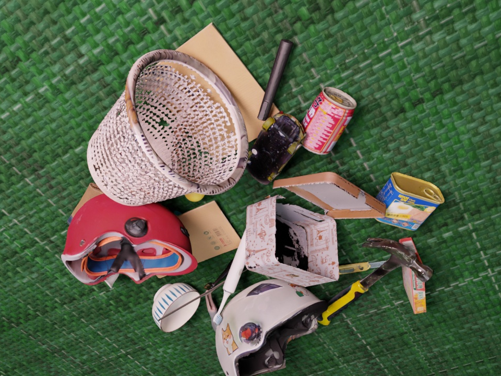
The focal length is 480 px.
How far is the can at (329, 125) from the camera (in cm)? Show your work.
Edges: (343, 91), (307, 150)
True span across the line of sight ≈ 11.3 cm
Span in pixels = sqrt((343 - 307)^2 + (150 - 91)^2) = 69 px
Distance = focal length * true span / span in pixels = 480 * 11.3 / 69 = 78.6 cm
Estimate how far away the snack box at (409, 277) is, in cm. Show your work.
Edges: (406, 237), (419, 313)
True span across the line of sight ≈ 16.2 cm
Span in pixels = sqrt((419 - 406)^2 + (313 - 237)^2) = 77 px
Distance = focal length * true span / span in pixels = 480 * 16.2 / 77 = 101.0 cm
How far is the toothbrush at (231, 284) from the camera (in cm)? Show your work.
Edges: (246, 235), (212, 323)
True span across the line of sight ≈ 19.7 cm
Span in pixels = sqrt((246 - 212)^2 + (323 - 235)^2) = 94 px
Distance = focal length * true span / span in pixels = 480 * 19.7 / 94 = 100.6 cm
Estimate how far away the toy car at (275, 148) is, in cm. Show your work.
Edges: (295, 118), (249, 174)
True span across the line of sight ≈ 12.4 cm
Span in pixels = sqrt((295 - 249)^2 + (174 - 118)^2) = 72 px
Distance = focal length * true span / span in pixels = 480 * 12.4 / 72 = 82.7 cm
